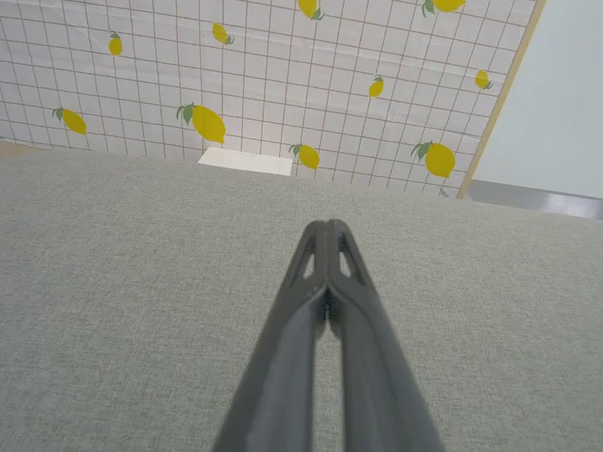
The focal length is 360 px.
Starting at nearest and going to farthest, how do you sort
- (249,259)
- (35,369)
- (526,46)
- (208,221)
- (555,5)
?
(35,369) → (249,259) → (208,221) → (526,46) → (555,5)

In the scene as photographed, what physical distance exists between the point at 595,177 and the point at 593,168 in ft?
0.119

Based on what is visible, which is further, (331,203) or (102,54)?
(102,54)

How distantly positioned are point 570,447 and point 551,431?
11 mm

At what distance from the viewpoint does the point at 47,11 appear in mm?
718

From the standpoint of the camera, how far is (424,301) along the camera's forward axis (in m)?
0.252

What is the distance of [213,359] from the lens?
200mm

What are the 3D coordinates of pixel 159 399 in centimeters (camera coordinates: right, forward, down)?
(-7.0, 18.1, 8.6)

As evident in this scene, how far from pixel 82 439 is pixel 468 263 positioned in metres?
0.279

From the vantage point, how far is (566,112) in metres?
0.967

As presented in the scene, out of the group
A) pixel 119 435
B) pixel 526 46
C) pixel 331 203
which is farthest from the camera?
pixel 526 46

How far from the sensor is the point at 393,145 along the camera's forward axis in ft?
2.824

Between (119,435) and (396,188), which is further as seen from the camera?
(396,188)

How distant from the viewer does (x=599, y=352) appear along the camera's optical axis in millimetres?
232

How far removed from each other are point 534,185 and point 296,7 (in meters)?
0.921

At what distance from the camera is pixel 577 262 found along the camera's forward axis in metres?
0.320

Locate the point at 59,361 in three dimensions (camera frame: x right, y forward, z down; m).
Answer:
(-0.128, 0.193, 0.072)

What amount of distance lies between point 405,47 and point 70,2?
0.703 m

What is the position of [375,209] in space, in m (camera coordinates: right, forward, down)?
(0.074, 0.356, -0.017)

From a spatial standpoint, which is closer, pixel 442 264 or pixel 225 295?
pixel 225 295

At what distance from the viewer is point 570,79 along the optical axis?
2.990 ft

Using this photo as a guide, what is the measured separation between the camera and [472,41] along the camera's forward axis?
28.19 inches

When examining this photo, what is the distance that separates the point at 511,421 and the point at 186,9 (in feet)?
2.729
